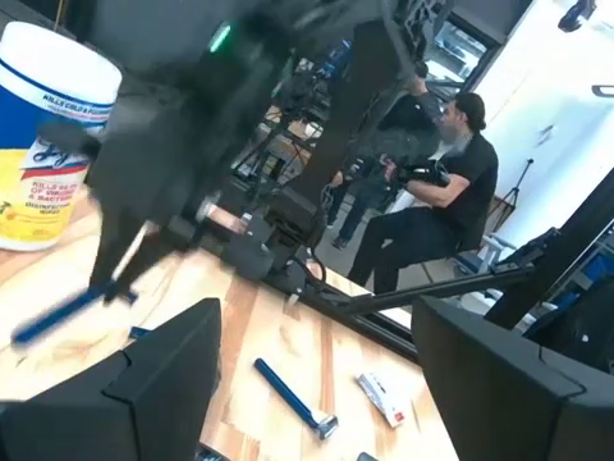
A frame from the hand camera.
**Question:** Is the point at (182, 304) at less than 0.2 meters from the camera? (Y/N)
**Answer:** N

**Question:** Can you tell how much farther the camera is from the point at (586, 97) than from the point at (170, 160)? Answer in a sentence.
**Answer:** The depth gap between the point at (170, 160) and the farther point at (586, 97) is 3.791 meters.

**Question:** Camera-to-point at (244, 59) range? Answer in a sentence.
**Answer:** Measured from the camera, the point at (244, 59) is 0.237 meters away.

**Question:** For the point at (338, 323) and the point at (346, 21), whose distance to the camera is larger? Answer in a sentence.
**Answer:** When the point at (338, 323) and the point at (346, 21) are compared by camera distance, the farther is the point at (338, 323).

**Question:** The point at (491, 283) is how far from the camera? Answer in a sentence.
**Answer:** The camera sees the point at (491, 283) at a depth of 0.649 meters.

